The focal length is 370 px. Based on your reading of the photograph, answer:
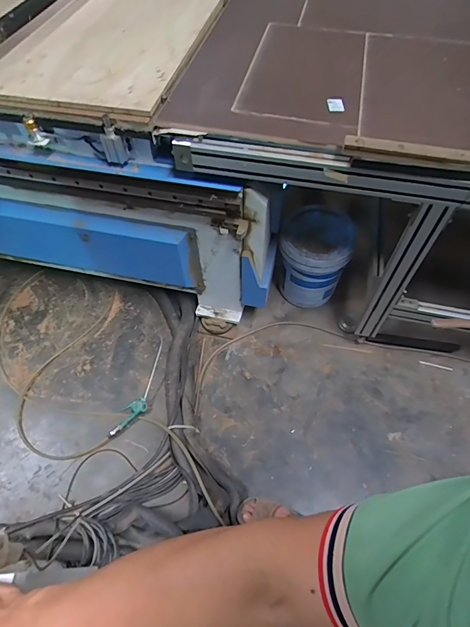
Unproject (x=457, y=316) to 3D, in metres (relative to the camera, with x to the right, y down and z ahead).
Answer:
(0.782, 0.010, 1.292)

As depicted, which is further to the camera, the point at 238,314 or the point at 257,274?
the point at 238,314

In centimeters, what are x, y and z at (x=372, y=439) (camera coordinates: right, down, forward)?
(53.5, 49.1, 143.7)

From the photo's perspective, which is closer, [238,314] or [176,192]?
[176,192]

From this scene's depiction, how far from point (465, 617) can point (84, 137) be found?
1.341 meters

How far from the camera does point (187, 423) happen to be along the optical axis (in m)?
1.420

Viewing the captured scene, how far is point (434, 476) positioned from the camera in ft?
4.648

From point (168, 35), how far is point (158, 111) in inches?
19.72

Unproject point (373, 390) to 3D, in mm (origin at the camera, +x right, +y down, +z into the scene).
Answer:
(582, 324, 1543)

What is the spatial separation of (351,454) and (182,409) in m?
0.670

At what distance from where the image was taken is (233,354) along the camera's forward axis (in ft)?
5.390

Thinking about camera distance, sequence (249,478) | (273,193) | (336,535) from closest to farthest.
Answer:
1. (336,535)
2. (273,193)
3. (249,478)

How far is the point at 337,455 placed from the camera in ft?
4.619

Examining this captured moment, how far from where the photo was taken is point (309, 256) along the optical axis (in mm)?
1438

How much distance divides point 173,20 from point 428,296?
164.0 centimetres

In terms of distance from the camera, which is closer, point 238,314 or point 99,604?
point 99,604

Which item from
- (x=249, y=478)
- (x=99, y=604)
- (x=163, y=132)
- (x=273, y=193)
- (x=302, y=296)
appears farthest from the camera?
(x=302, y=296)

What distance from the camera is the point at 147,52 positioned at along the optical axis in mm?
1264

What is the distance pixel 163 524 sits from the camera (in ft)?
3.960

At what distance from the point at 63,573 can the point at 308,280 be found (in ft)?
4.410

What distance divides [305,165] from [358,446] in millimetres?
1052

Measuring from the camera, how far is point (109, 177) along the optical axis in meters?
1.163

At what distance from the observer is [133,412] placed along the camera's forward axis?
148.3cm
